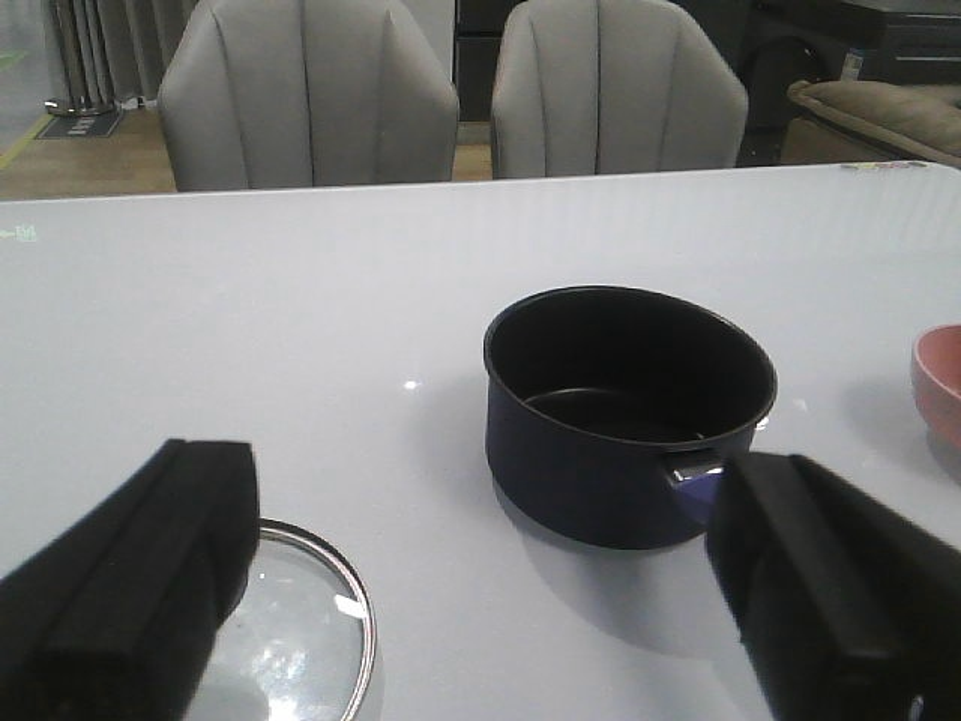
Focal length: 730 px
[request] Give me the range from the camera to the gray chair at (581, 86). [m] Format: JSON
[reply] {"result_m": 1.348}
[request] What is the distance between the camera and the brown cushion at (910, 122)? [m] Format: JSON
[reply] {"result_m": 1.566}
